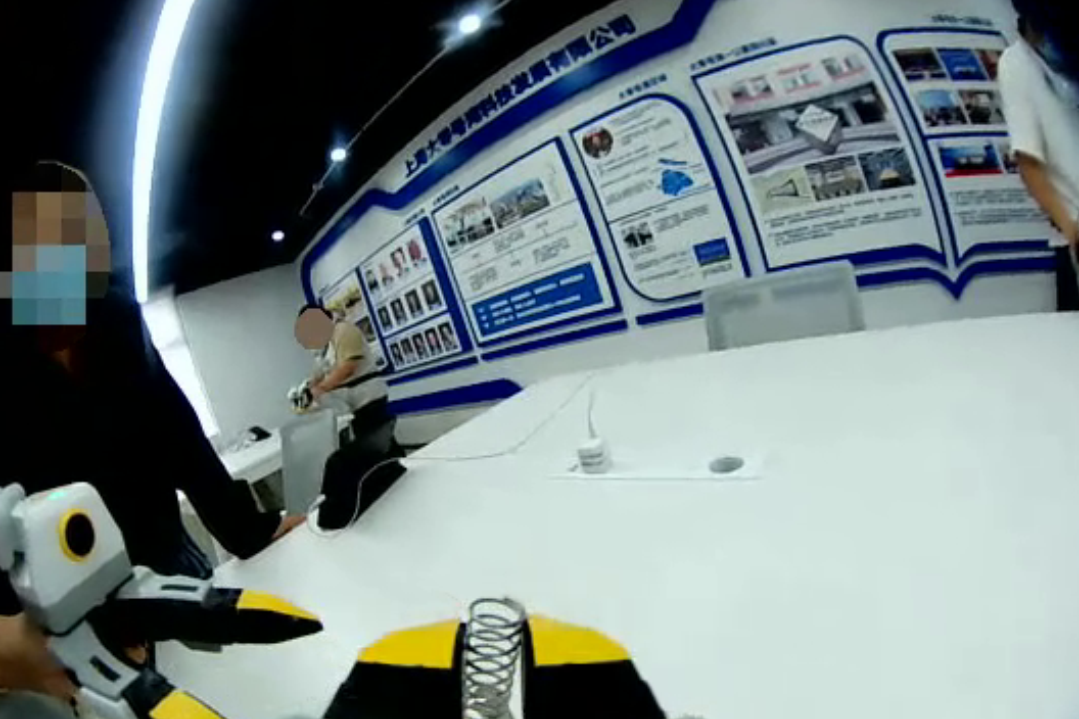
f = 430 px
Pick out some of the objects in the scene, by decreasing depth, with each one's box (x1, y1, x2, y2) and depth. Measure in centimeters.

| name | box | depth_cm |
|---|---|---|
| white information board | [321, 272, 386, 368] | 410.7 |
| white information board | [360, 223, 466, 372] | 343.9 |
| white information board | [433, 139, 615, 343] | 253.4 |
| white information board | [572, 96, 746, 300] | 190.2 |
| gray mesh chair | [280, 409, 337, 515] | 141.8 |
| gray mesh chair | [703, 261, 864, 351] | 76.7 |
| white plug | [576, 437, 611, 474] | 52.8 |

